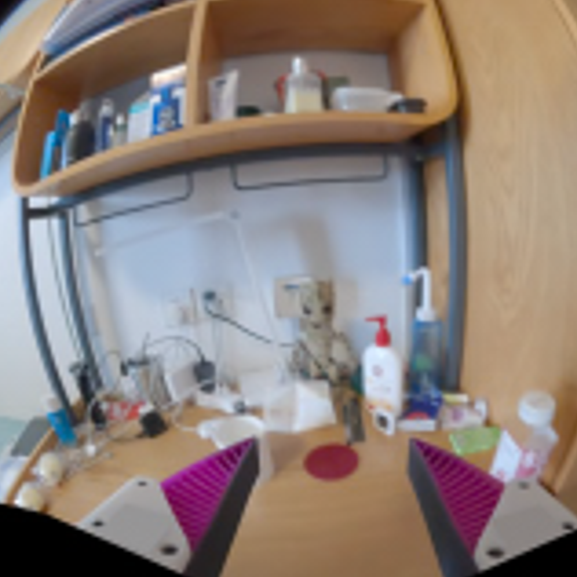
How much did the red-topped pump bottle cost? Can't tell from the photo.
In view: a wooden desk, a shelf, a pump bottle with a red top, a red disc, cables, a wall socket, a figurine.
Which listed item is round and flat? Disc
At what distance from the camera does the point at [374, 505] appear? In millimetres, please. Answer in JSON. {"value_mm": 343}
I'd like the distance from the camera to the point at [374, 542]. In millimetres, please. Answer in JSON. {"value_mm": 282}
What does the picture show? A gripper with magenta pads reaches over a cluttered wooden desk with bottles, cables and a figurine, below a shelf holding toiletries.
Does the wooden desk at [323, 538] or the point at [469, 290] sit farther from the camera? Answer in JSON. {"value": "point at [469, 290]"}
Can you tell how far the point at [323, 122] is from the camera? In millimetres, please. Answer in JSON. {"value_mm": 405}
